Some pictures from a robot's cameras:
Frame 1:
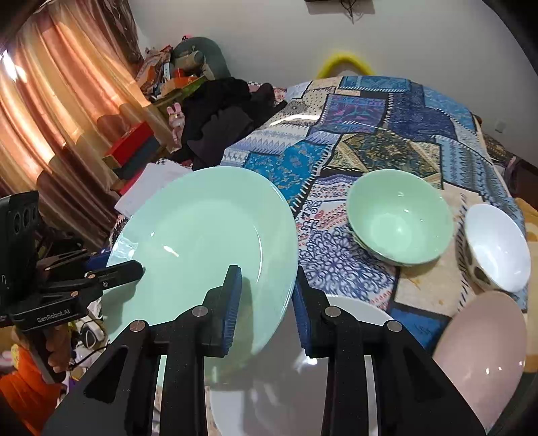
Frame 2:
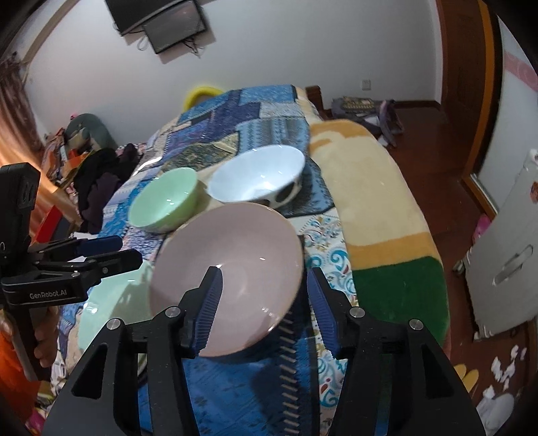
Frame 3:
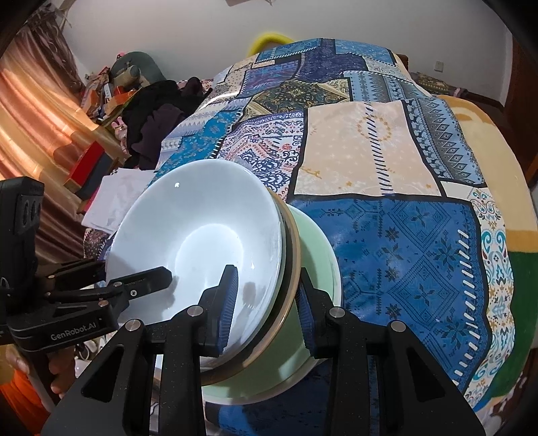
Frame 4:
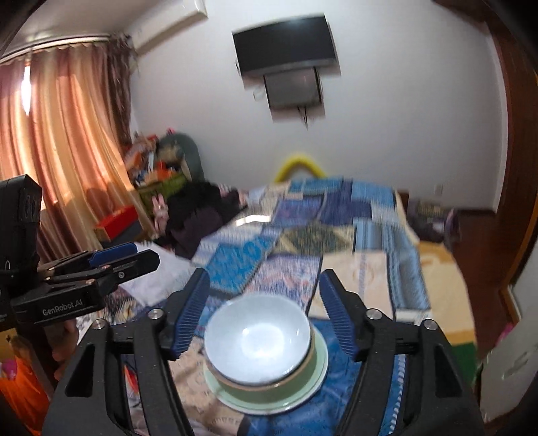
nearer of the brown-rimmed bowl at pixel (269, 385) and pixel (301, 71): The brown-rimmed bowl at pixel (269, 385).
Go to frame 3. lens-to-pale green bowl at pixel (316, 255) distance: 6.1 in.
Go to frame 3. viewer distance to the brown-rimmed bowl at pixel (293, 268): 4.0 in.
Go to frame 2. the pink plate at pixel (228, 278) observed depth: 8.8 in.
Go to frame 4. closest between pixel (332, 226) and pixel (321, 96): Pixel (332, 226).
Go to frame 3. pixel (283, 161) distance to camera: 10.8 in.
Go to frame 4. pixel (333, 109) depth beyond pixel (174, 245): 17.4 in.
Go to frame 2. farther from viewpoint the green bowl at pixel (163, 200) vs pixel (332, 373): The green bowl at pixel (163, 200).
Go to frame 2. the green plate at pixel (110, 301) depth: 9.4 in.
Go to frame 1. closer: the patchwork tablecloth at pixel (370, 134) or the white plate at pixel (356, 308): The white plate.
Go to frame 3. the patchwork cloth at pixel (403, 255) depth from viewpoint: 5.9 in.
